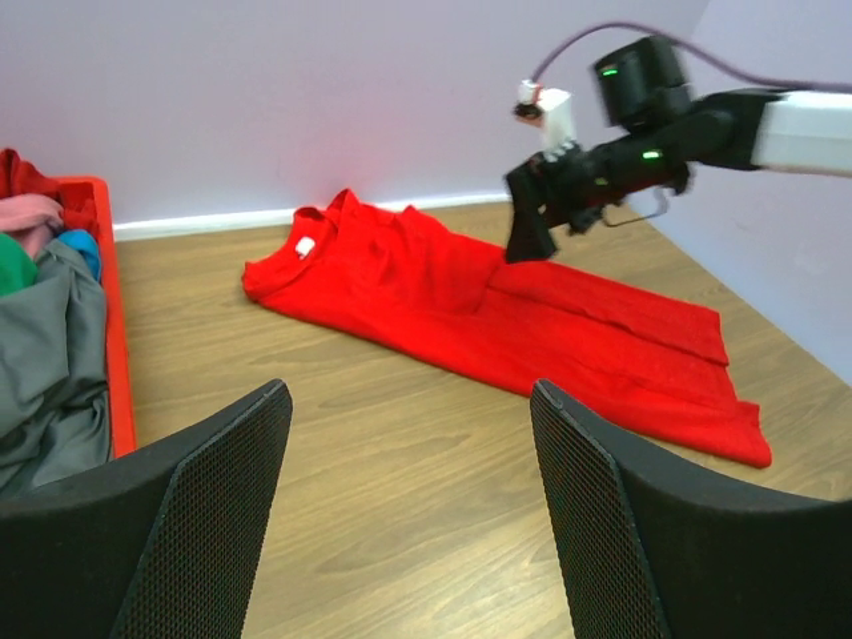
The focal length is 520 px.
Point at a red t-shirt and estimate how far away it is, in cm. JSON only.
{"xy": [401, 282], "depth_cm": 65.3}
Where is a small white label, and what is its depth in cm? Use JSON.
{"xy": [306, 245], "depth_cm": 66.0}
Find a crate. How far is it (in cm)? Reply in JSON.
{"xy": [75, 189], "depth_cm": 55.5}
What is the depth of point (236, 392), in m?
0.501
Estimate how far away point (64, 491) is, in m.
0.073
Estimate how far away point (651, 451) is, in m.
0.093
